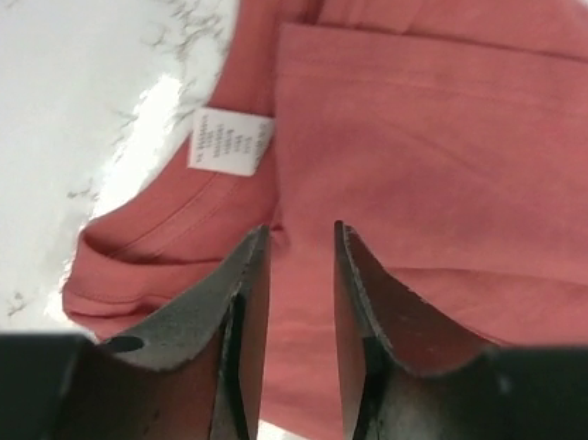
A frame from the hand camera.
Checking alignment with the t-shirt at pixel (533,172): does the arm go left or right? Right.
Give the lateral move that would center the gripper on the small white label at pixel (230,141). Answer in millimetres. 30 millimetres left.
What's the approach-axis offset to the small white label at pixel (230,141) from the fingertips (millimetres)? 78 millimetres.
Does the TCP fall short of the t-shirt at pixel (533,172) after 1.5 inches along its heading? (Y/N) Y.
